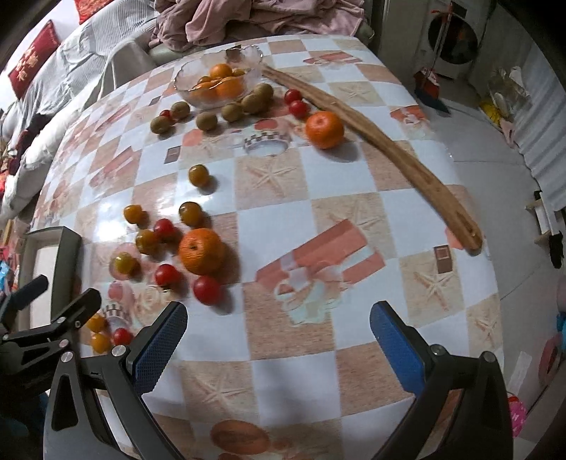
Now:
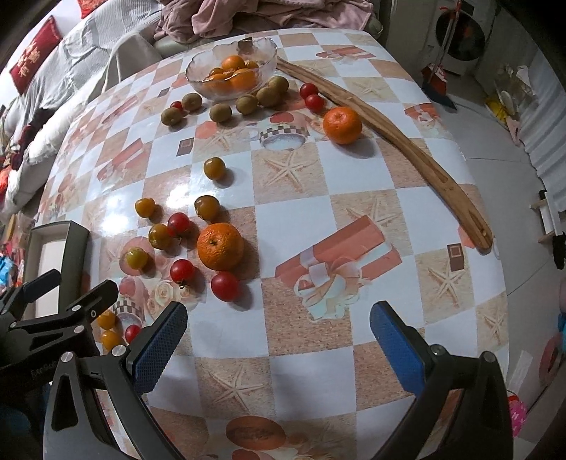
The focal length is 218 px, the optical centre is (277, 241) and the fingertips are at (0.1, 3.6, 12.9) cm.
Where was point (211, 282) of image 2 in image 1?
[193, 287]
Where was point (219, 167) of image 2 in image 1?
[203, 174]
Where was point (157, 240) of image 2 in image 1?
[143, 245]
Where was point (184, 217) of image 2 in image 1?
[168, 223]
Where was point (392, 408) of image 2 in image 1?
[378, 413]
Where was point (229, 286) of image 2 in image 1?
[210, 290]
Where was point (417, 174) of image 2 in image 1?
[401, 177]
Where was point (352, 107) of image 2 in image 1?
[335, 111]
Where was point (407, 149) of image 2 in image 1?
[391, 151]
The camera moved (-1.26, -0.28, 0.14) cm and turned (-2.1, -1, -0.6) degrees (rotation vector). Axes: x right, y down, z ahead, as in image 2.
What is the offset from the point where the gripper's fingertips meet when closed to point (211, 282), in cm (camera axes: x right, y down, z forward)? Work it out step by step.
Match in image 1: (193, 287)
Lens distortion: too large to triangulate
Estimated depth ~ 15.8 cm
Right of the camera ~ -5.0 cm
Down from the camera ~ 3.1 cm
Offset = (right, down, depth) - fingertips = (-5.0, 3.1, 15.8) - (0.1, 3.6, 12.9) = (-5.1, -0.5, 2.9) cm
If I closed now, would that point be between the fingertips? no
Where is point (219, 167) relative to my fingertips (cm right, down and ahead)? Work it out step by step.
Match in image 1: (203, 174)
Lens distortion: too large to triangulate
Estimated depth ~ 18.8 cm
Right of the camera ~ -5.3 cm
Down from the camera ~ -6.9 cm
Offset = (right, down, depth) - fingertips = (-5.3, -6.9, 18.8) - (0.1, 3.6, 12.9) = (-5.4, -10.5, 5.9) cm
If I closed now, would that point be between the fingertips? no
